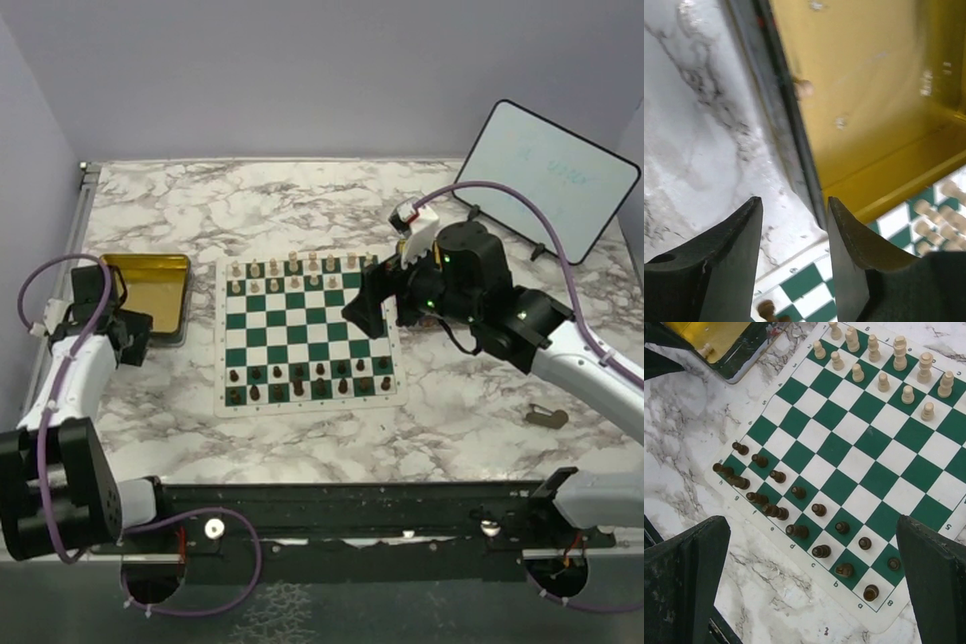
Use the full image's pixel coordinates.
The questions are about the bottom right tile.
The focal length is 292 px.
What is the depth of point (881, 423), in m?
0.387
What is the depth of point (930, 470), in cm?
35.7
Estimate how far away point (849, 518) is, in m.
0.371
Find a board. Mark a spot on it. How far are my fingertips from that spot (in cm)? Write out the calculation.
Where the fingertips would meet: at (810, 521), depth ~ 14.9 cm
Board: at (884, 449), depth ~ 37.8 cm
Forward = object depth - fingertip depth = 37.8 - 14.9 = 22.9 cm
Right of the fingertips ~ 8.7 cm
Down from the fingertips ~ -6.4 cm
Total distance = sqrt(forward**2 + right**2 + down**2) = sqrt(22.9**2 + 8.7**2 + (-6.4)**2) = 25.3 cm
